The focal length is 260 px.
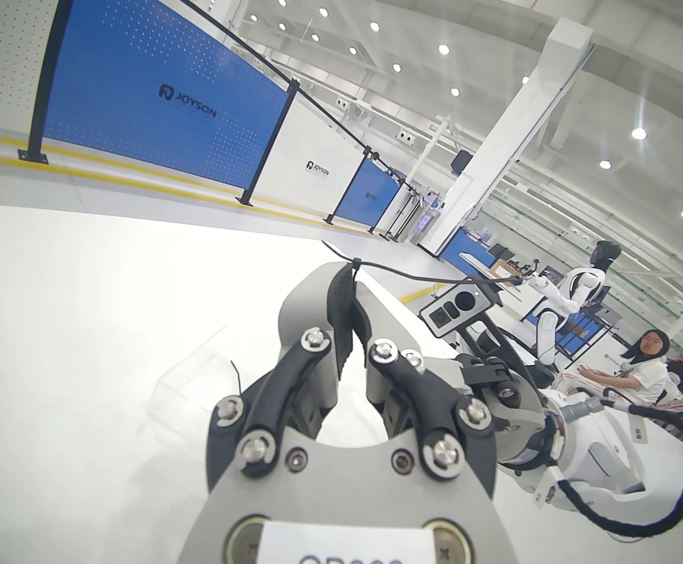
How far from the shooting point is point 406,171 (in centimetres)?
503.5

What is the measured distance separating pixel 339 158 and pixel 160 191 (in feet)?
6.39

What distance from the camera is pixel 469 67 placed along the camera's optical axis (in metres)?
3.60

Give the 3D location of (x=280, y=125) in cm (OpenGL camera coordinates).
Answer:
(-56.7, 136.7, -218.2)

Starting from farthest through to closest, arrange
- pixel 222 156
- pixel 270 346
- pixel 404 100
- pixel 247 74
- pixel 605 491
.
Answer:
pixel 404 100
pixel 222 156
pixel 247 74
pixel 270 346
pixel 605 491

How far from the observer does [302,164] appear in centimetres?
273.0

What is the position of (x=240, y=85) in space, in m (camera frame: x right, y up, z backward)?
(-0.756, 1.417, -1.761)

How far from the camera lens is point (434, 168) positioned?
193.79 inches

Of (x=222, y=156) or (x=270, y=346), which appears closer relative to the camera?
(x=270, y=346)

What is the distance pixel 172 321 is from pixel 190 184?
2.19 m

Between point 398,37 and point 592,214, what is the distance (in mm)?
4328

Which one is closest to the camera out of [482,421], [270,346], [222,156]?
[482,421]

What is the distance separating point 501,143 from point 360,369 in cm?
357.2

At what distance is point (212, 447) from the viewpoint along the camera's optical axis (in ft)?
0.21

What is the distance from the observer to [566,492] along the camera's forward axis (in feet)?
0.52

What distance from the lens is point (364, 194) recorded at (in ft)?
12.34

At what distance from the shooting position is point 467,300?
9.10 inches

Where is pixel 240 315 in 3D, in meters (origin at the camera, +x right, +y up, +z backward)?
(-0.146, -0.046, -0.352)

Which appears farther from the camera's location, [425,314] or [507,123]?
[507,123]

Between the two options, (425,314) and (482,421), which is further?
(425,314)

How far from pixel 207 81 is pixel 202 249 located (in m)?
1.86

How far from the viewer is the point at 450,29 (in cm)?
323.0

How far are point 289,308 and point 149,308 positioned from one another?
265 millimetres
